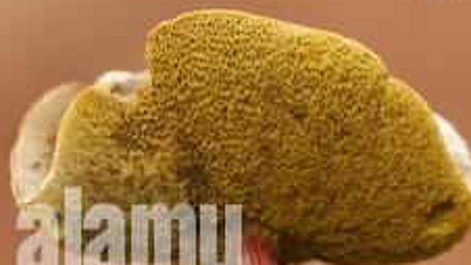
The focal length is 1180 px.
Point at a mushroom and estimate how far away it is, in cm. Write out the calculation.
Location: (265, 161)
Endpoints: (61, 86), (436, 253)
Span in pixels = √((436 − 61)² + (253 − 86)²) = 411 px
Real span ≈ 5.9 cm
Depth = focal length × real span / span in pixels = 1180 × 5.9 / 411 = 16.9 cm
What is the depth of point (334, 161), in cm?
16.9
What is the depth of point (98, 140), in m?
0.166
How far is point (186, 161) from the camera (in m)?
0.169
